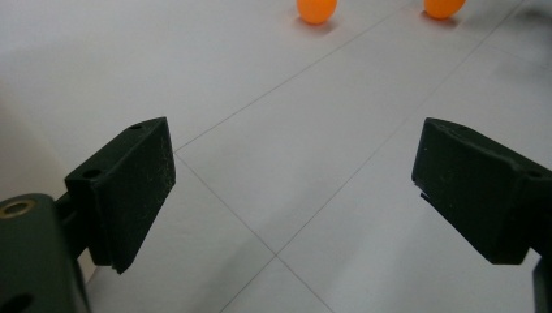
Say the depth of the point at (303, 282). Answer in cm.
Measured from the camera, the point at (303, 282) is 13.9 cm away.

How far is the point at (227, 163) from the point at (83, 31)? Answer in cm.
distance from the point at (227, 163) to the point at (83, 31) is roughly 20.4 cm

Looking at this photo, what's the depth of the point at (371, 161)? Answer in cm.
Relative to the camera, the point at (371, 161) sits at a depth of 18.7 cm.

